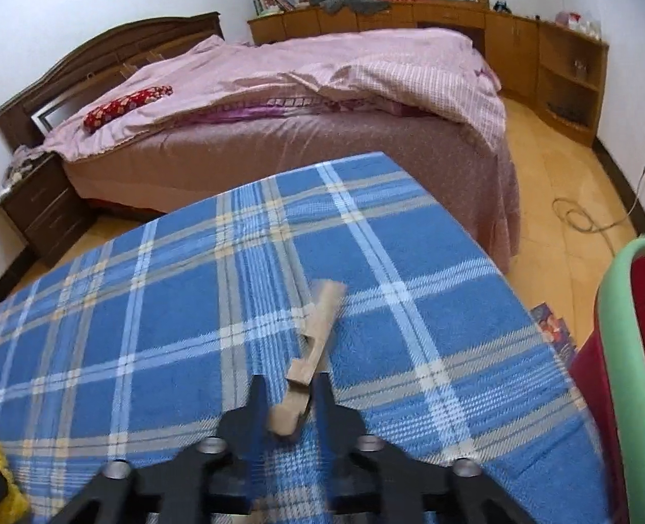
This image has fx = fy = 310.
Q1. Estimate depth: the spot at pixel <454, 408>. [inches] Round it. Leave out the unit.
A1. 4

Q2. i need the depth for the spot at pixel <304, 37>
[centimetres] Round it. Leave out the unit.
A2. 255

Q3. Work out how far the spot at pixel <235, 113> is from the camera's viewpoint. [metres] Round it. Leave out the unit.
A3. 0.74

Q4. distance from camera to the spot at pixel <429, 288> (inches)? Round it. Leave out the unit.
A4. 6

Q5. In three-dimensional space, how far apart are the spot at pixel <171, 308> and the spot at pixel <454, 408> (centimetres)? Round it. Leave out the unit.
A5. 16

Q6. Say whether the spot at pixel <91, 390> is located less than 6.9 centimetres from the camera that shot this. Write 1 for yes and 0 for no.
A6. 0

